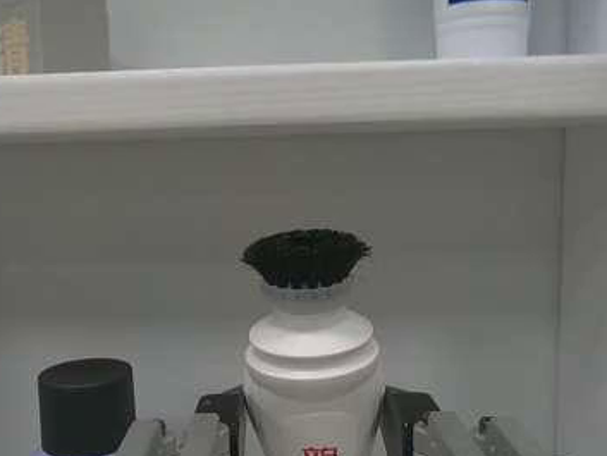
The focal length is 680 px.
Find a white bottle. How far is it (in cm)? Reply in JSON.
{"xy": [313, 389], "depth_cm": 19.5}
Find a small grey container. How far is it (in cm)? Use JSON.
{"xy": [45, 19], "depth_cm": 23.0}
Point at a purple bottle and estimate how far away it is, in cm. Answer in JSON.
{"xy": [88, 394], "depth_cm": 23.4}
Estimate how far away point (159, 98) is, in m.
0.20
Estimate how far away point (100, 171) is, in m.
0.30
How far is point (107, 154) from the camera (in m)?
0.30
